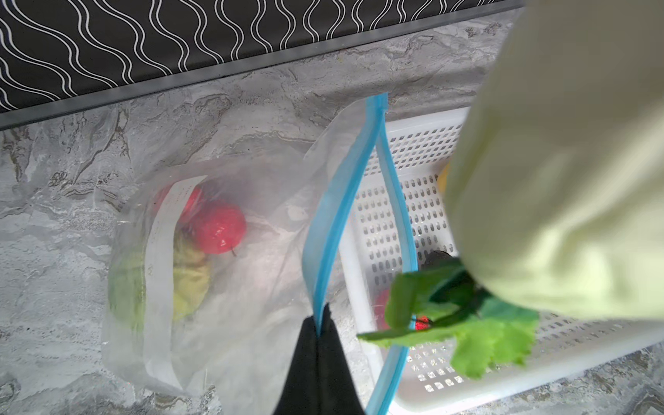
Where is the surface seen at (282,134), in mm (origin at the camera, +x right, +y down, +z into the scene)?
(-74, -102, 376)

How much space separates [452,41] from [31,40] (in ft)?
1.946

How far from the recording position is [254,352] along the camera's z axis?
13.17 inches

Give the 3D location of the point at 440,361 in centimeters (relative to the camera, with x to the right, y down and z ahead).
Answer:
(11.9, 15.7, 30.7)

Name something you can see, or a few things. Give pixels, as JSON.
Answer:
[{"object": "radish", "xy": [580, 149]}, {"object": "zip-top bag", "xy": [246, 192]}, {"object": "green melon", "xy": [127, 285]}, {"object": "red fruit", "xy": [218, 227]}, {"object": "light-blue zipper", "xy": [344, 192]}]

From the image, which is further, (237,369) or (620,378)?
(620,378)

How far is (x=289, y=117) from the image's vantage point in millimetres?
381

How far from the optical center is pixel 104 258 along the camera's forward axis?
12.83 inches

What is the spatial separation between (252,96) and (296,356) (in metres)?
0.376

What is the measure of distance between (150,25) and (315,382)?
42.6 centimetres

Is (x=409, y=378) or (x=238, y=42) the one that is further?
(x=238, y=42)

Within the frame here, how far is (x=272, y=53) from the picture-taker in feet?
1.346

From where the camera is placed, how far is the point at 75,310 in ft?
1.033

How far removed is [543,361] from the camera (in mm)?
276

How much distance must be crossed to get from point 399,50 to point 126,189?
0.455m

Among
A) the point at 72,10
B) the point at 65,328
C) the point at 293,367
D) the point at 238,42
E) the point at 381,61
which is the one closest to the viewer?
the point at 293,367

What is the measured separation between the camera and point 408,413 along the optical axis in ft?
0.814

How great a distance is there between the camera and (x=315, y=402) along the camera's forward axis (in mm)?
66
